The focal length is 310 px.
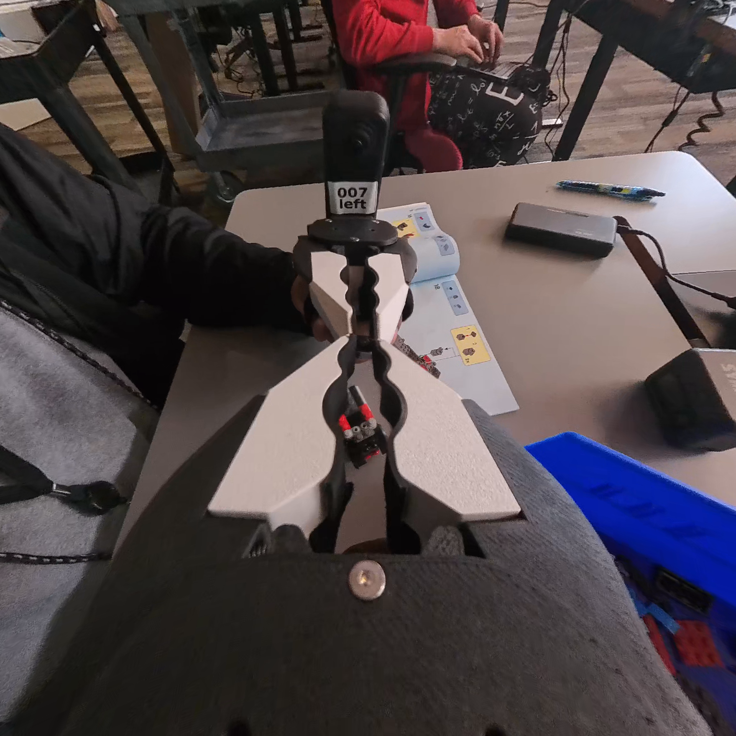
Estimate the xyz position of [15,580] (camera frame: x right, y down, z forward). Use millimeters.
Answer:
(-264, 159, 231)

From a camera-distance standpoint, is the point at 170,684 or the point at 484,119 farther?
the point at 484,119

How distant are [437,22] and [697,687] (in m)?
1.678

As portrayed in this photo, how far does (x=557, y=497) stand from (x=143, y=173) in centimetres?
264.7

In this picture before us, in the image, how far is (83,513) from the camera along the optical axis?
28.3 cm

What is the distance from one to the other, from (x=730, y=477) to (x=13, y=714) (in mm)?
608

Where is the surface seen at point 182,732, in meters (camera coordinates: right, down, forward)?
(-0.022, 0.043, 0.037)

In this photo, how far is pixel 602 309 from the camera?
363 millimetres

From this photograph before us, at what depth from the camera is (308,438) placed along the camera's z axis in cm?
8.1

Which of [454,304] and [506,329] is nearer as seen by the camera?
[506,329]

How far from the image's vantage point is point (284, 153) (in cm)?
169.4

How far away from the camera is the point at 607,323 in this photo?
35.2 centimetres

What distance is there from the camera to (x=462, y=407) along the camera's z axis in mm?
93

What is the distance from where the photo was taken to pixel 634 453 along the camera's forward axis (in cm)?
28.1

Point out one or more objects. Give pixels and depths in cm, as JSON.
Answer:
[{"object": "grey table", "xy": [557, 310], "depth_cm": 36.7}, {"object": "black box", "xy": [561, 233], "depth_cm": 40.0}, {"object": "pen", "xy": [609, 189], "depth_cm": 45.8}, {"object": "dark box", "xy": [685, 402], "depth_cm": 26.5}, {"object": "open instruction booklet", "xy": [458, 338], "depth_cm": 35.8}]

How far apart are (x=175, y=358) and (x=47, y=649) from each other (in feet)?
0.960

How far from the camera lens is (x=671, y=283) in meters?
0.373

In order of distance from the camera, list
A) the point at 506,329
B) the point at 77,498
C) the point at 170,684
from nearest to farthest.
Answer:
the point at 170,684
the point at 77,498
the point at 506,329
